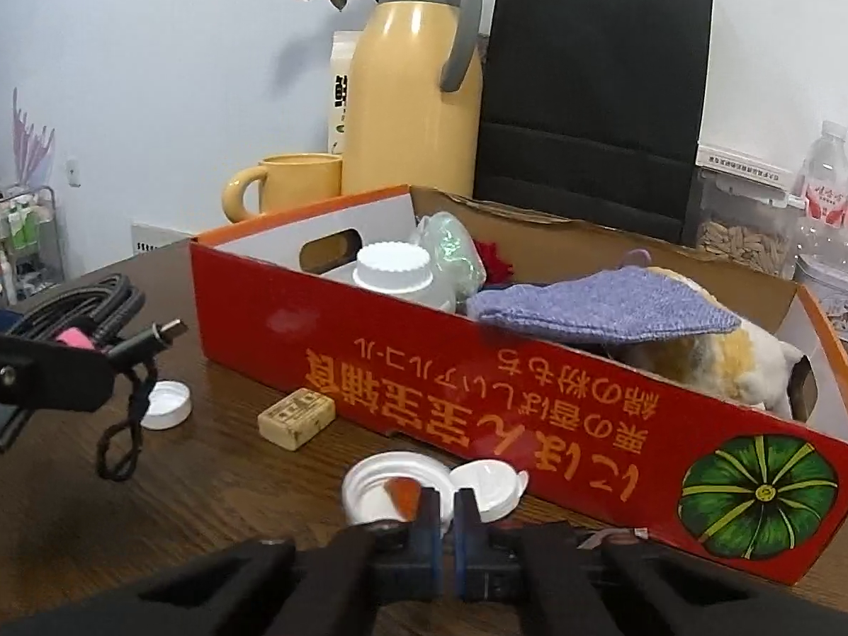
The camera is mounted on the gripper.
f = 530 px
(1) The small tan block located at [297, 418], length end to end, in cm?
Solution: 3.5cm
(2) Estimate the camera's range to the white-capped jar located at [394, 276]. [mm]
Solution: 252mm
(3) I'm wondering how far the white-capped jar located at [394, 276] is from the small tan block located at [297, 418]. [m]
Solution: 0.082m
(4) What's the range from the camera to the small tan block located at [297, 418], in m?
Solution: 0.228m
